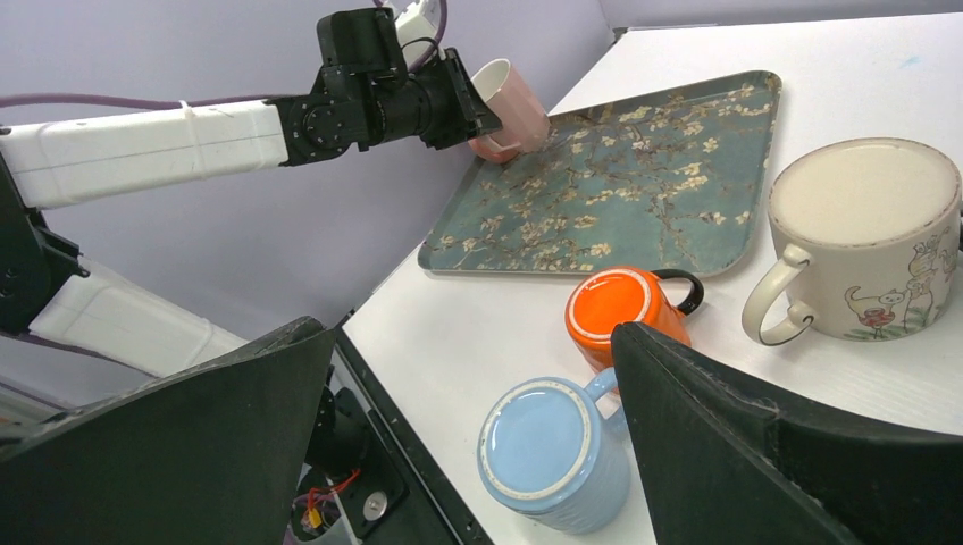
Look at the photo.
Q: If x-coordinates increased from the right edge toward the left edge, would the orange mug located at 620,295 have a lower x-coordinate than the cream mug located at 864,198?
A: no
Q: If I'm facing the camera, should I look to my left or right of the orange mug located at 620,295 to find the cream mug located at 864,198?
A: left
Q: Looking through the wrist camera, on which side of the gripper would you find the blue mug located at 553,460: right or left?
A: right
